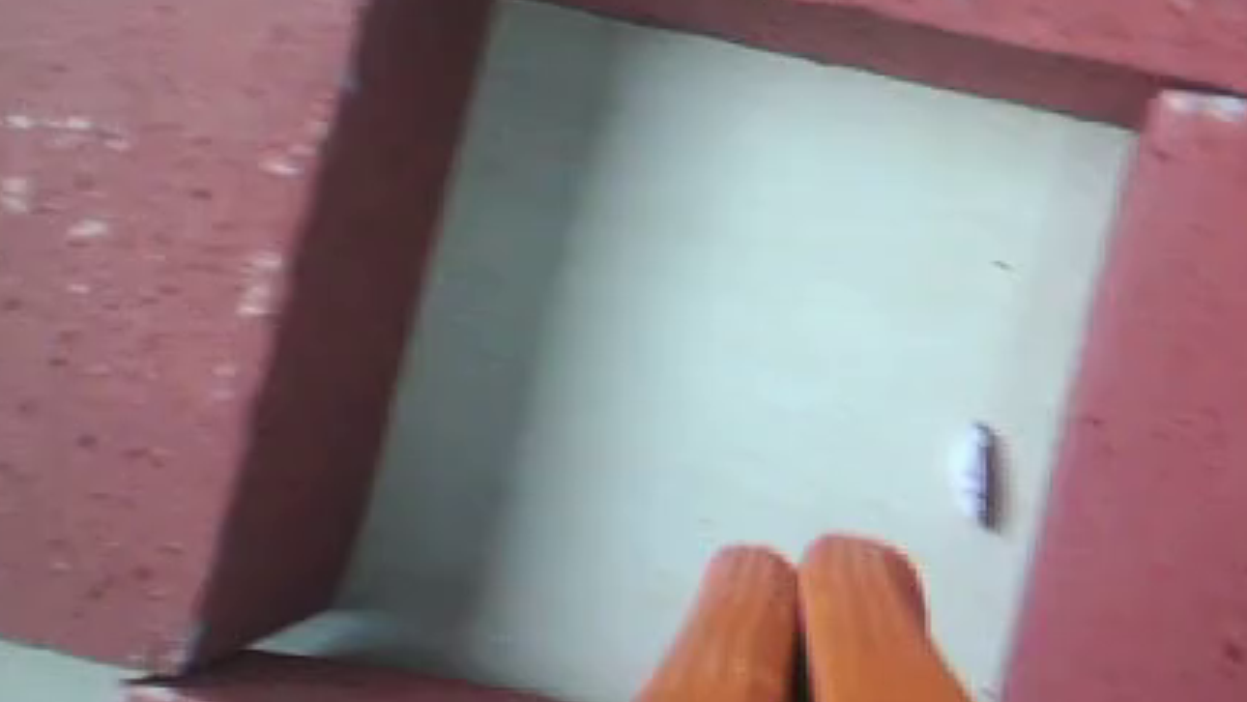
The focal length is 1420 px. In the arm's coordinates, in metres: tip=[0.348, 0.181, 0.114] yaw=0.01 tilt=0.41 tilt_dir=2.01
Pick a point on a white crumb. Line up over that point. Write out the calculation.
White crumb: at (981, 477)
Spot straight below the gripper: (923, 462)
Error right in the image ≈ 0.010 m
Error up in the image ≈ -0.002 m
Image right, in the arm's axes = (cos(yaw), sin(yaw)) = (cos(0.01), sin(0.01)) = (1.000, 0.010)
Image up, in the arm's axes = (-sin(yaw), cos(yaw)) = (-0.010, 1.000)
Move = error right × image right + error up × image up = 0.010 × (1.000, 0.010) + (-0.002) × (-0.010, 1.000) = (0.010, -0.002) m
Target = tip + move = (0.348, 0.181) + (0.010, -0.002) = (0.358, 0.179) m
Length of the move = √(0.010² + (-0.002)²) = 0.010 m
Lined up before the move (within 0.02 m)? 0.010 < 0.02, so yes
